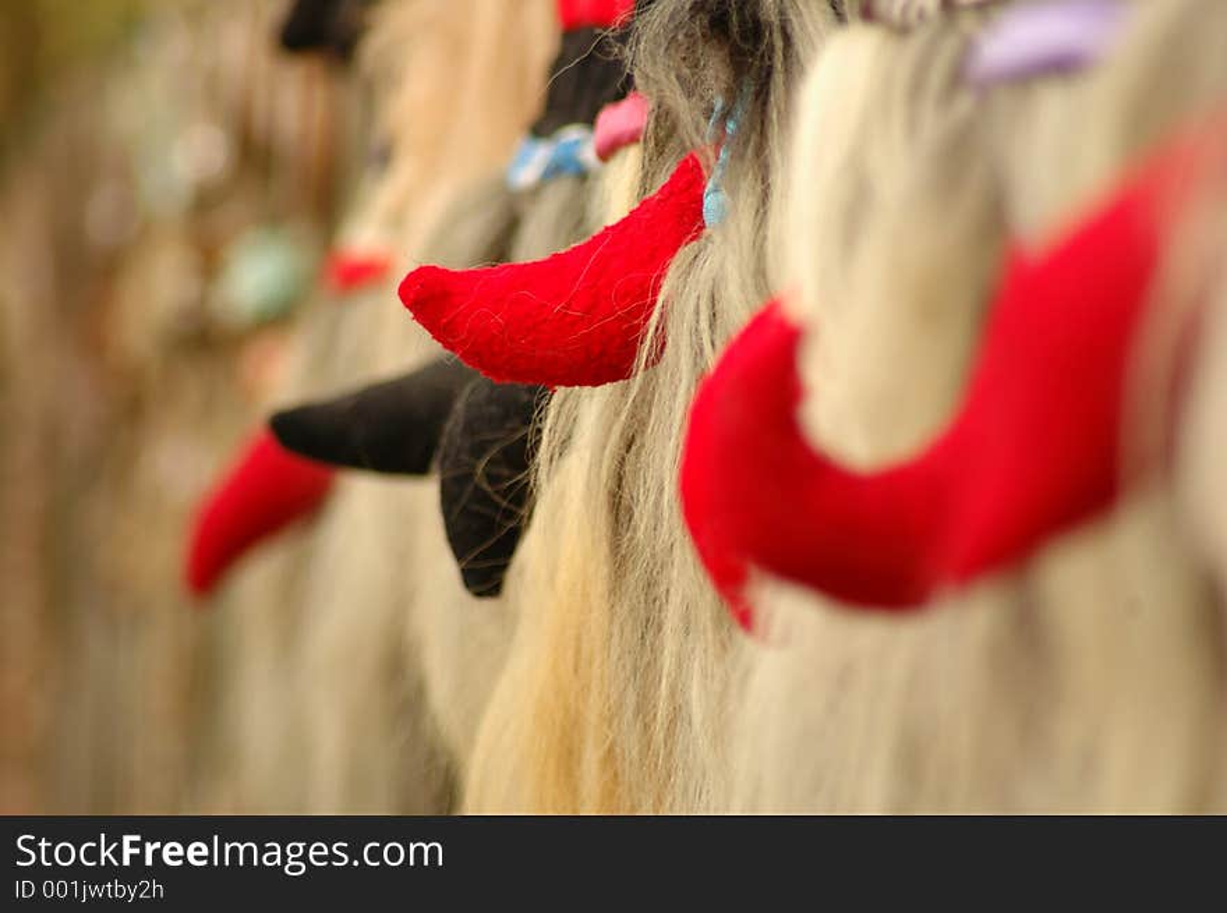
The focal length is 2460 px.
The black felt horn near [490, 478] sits 85.0 centimeters from the camera.
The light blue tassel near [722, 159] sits 77.5 centimeters from the camera.
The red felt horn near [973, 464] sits 58.5 centimeters from the camera.
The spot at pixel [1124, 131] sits 59.8 centimeters from the camera.
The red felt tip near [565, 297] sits 74.1 centimeters from the camera.
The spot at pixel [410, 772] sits 113.6 centimeters from the camera.
